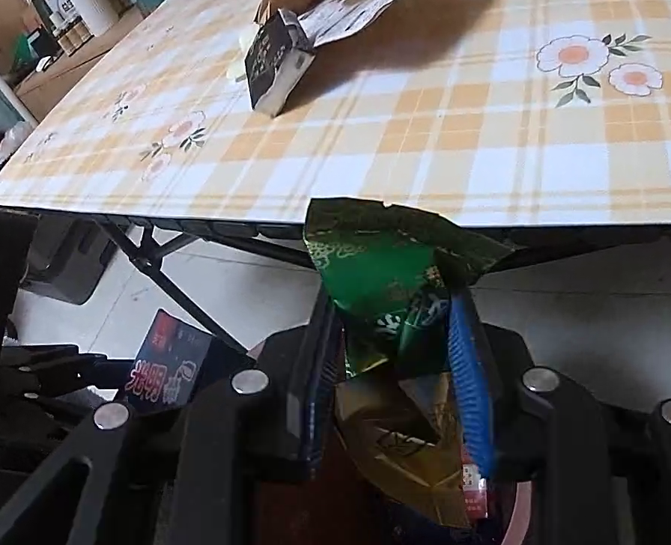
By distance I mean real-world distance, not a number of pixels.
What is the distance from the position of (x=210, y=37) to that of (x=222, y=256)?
61.9 centimetres

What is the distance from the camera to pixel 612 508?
0.164 ft

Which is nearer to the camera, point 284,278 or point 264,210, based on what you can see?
point 264,210

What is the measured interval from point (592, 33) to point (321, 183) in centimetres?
16.6

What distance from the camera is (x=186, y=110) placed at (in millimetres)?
338

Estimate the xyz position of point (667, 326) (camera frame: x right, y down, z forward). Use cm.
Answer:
(45.0, 9.8, 51.7)

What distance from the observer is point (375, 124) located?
223 mm

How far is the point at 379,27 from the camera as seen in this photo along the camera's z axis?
287 mm

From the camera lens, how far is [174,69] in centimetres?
42.1

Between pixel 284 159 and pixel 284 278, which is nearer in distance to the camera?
pixel 284 159

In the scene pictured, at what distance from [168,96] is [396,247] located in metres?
0.337

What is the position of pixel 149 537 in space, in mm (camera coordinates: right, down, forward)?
(-33, 47, 66)

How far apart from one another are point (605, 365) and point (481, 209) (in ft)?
1.666

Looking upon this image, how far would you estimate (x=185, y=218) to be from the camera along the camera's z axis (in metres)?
0.247

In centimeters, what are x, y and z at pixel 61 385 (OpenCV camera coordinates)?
(-14.7, 6.7, 21.3)

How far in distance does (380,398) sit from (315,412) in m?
0.045

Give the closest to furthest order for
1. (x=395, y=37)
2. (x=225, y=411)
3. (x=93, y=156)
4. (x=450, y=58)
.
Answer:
(x=225, y=411) → (x=450, y=58) → (x=395, y=37) → (x=93, y=156)

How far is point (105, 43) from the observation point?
1034 mm

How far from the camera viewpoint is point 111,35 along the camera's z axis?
106.6cm

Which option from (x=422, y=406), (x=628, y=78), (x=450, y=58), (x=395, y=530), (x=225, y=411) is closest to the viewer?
(x=225, y=411)

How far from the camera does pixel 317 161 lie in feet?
0.737

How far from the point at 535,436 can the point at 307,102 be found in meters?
0.238

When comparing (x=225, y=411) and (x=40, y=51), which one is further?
(x=40, y=51)
